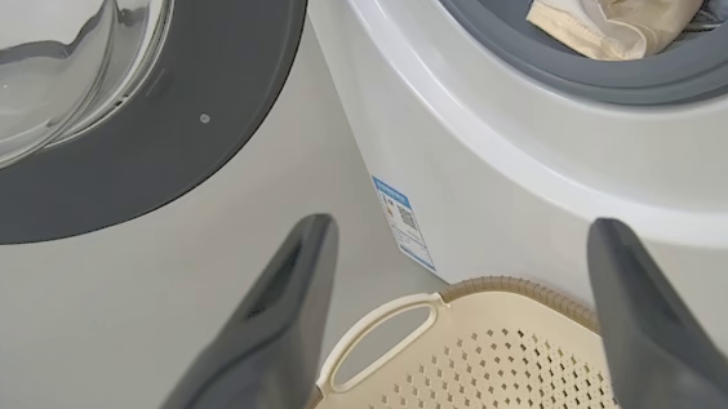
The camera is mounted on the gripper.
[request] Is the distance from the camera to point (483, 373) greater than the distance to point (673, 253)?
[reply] yep
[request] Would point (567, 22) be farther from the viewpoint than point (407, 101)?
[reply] nope
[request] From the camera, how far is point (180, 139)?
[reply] Its depth is about 50.4 centimeters.
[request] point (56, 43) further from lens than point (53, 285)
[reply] nope
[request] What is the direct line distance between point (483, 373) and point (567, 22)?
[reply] ~29.3 centimeters
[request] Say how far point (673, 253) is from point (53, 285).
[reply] That's roughly 77.8 centimeters.
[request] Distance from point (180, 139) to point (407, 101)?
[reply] About 17.8 centimeters.
